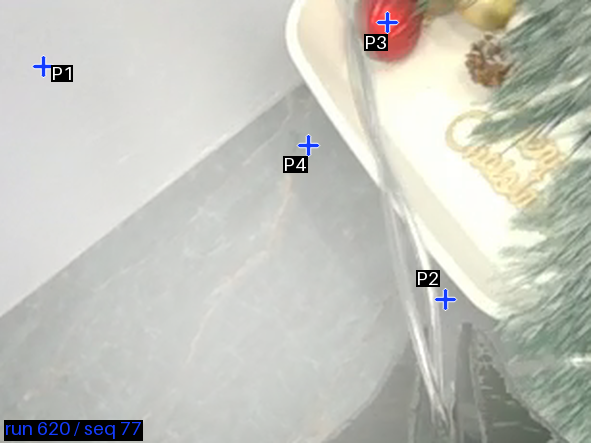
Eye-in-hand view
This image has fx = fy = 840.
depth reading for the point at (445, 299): 59cm
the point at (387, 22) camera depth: 65cm
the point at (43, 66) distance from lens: 62cm
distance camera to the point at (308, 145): 70cm
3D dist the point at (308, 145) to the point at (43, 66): 20cm
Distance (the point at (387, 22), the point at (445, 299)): 22cm
